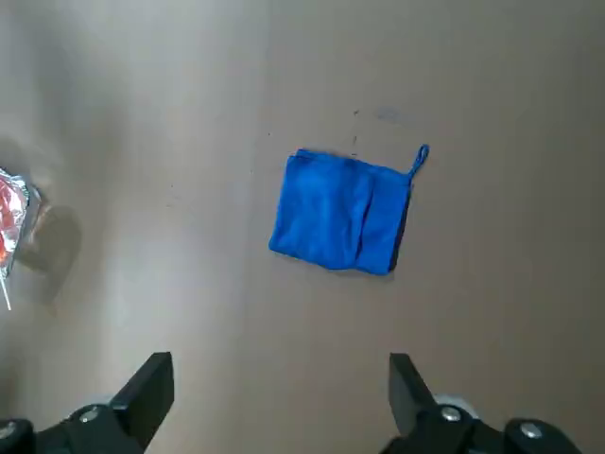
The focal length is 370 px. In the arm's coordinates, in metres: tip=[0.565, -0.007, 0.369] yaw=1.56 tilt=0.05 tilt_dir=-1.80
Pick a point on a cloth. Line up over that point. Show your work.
Cloth: pixel (343, 212)
Where the gripper would land: (310, 241)
Error right in the picture: about 0.046 m
Error up in the picture: about 0.039 m
Picture right, in the arm's axes = (cos(yaw), sin(yaw)) = (cos(1.56), sin(1.56)) = (0.011, 1.000)
Picture up, in the arm's axes = (-sin(yaw), cos(yaw)) = (-1.000, 0.011)
Move = error right * picture right + error up * picture up = 0.046 * (0.011, 1.000) + 0.039 * (-1.000, 0.011) = (-0.038, 0.046) m
Goal = tip + move = (0.565, -0.007) + (-0.038, 0.046) = (0.527, 0.039) m
Distance to move = sqrt((-0.038)^2 + 0.046^2) = 0.060 m
Lined up to begin with (within 0.02 m)? 0.060 >= 0.02, so no
